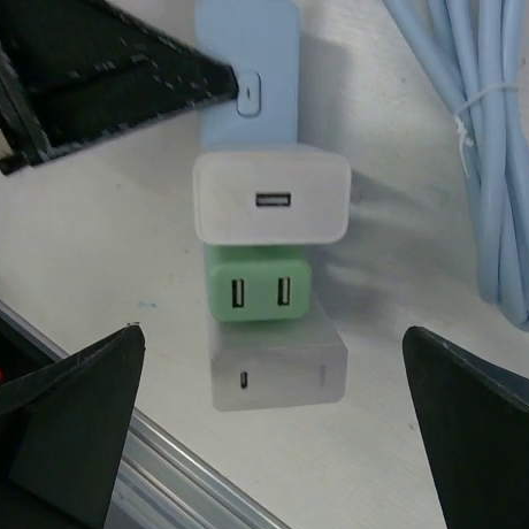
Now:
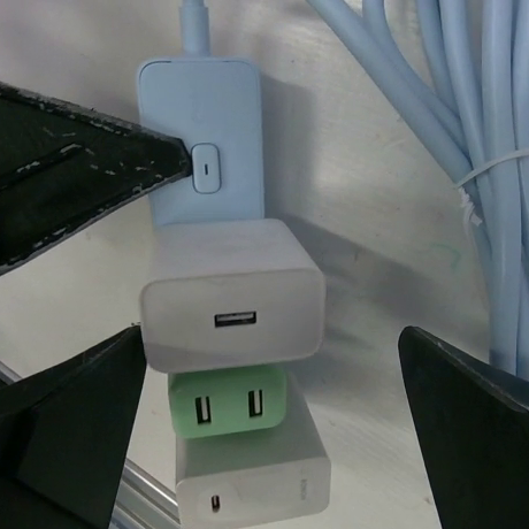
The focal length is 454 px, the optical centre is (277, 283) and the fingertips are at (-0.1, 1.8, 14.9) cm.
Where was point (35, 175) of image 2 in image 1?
[108, 77]
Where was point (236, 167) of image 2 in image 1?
[274, 94]
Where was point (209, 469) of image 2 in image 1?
[238, 350]
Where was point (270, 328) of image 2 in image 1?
[302, 211]
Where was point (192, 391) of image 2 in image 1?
[230, 272]
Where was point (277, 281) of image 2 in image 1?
[311, 166]
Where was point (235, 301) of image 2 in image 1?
[274, 181]
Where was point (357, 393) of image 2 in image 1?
[362, 318]
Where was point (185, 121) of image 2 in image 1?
[234, 51]
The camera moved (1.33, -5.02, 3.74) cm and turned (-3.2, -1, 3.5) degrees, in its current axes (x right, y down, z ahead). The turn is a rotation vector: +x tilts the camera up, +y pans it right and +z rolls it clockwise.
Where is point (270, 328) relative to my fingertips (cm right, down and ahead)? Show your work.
Same point in image 1: (302, 211)
Lens distortion: small
Without the rotation = (302, 211) rotated by (3.2, 1, -3.5) degrees = (305, 183)
Parallax in y = 183 - 328 = -145 px
Pixels from centre = 183 - 283 = -100 px
Depth = (focal length × move down - pixels from centre × move ahead) / parallax = (454 × (-5.02) - (-100) × 3.74) / (-145) = (-2279.08 - (-374)) / (-145) = -1905.08 / (-145) = 13.1 cm
Right of the camera = (x - centre x) × depth / focal length = (270 - 277) × 13.1 / 454 = -0.2 cm
Down from the camera = (y - centre y) × depth / focal length = (328 - 283) × 13.1 / 454 = 1.3 cm
Offset = (right, down, depth) - fingertips = (-0.2, 1.3, 13.1) - (-0.1, 1.8, 14.9) = (-0.1, -0.5, -1.8) cm
Between the fingers? maybe
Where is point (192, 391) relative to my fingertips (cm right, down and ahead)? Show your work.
Same point in image 1: (230, 272)
Lens distortion: small
Without the rotation = (230, 272) rotated by (3.2, 1, -3.5) degrees = (237, 249)
Parallax in y = 249 - 391 = -142 px
Pixels from centre = 249 - 283 = -34 px
Depth = (focal length × move down - pixels from centre × move ahead) / parallax = (454 × (-5.02) - (-34) × 3.74) / (-142) = (-2279.08 - (-127.16)) / (-142) = -2151.92 / (-142) = 15.2 cm
Right of the camera = (x - centre x) × depth / focal length = (192 - 277) × 15.2 / 454 = -2.8 cm
Down from the camera = (y - centre y) × depth / focal length = (391 - 283) × 15.2 / 454 = 3.6 cm
Offset = (right, down, depth) - fingertips = (-2.8, 3.6, 15.2) - (-0.1, 1.8, 14.9) = (-2.7, 1.8, 0.3) cm
Between the fingers? maybe
